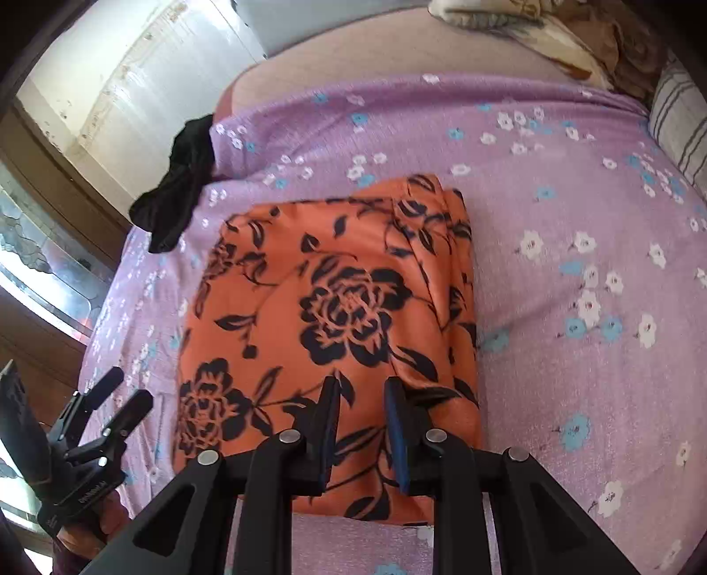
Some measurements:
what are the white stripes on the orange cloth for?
The orange cloth has no white stripes, it has a black floral pattern.
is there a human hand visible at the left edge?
yes, at the lower left
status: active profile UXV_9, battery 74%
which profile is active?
UXV_9
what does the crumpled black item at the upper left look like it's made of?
some kind of soft fabric
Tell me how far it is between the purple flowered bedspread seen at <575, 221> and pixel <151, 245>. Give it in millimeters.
712
